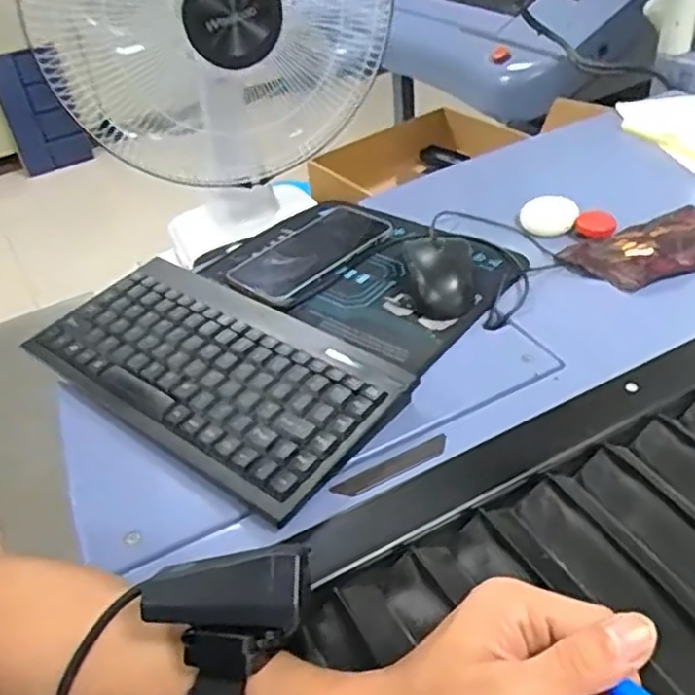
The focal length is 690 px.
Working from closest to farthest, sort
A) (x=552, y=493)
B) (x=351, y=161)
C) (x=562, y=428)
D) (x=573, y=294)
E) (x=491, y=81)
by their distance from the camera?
(x=552, y=493)
(x=562, y=428)
(x=573, y=294)
(x=351, y=161)
(x=491, y=81)

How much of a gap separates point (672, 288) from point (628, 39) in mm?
1215

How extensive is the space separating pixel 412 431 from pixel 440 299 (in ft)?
0.480

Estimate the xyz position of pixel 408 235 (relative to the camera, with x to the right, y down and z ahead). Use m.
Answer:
(0.059, -0.109, 0.674)

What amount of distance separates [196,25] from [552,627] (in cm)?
82.9

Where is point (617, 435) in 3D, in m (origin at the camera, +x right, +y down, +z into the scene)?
(0.184, 0.060, 0.473)

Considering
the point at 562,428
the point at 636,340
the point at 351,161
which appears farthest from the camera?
the point at 351,161

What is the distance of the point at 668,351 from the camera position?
52.9 centimetres

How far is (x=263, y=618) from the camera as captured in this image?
289 mm

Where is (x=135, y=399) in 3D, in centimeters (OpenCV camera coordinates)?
(-15.2, 3.7, 49.9)

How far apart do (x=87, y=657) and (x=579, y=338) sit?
40.7 centimetres

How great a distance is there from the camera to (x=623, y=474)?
44.8 cm

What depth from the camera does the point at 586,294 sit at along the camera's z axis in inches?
23.46

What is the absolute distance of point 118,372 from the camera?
1.704ft

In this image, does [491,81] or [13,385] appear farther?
[491,81]

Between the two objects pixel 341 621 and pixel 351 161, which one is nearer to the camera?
pixel 341 621

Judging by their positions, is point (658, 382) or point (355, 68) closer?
point (658, 382)

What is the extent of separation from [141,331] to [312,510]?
0.718ft

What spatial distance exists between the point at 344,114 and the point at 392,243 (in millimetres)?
480

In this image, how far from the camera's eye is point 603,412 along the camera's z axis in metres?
0.487

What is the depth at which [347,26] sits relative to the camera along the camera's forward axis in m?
0.968

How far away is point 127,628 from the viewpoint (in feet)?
1.043

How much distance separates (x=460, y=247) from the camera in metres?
0.614
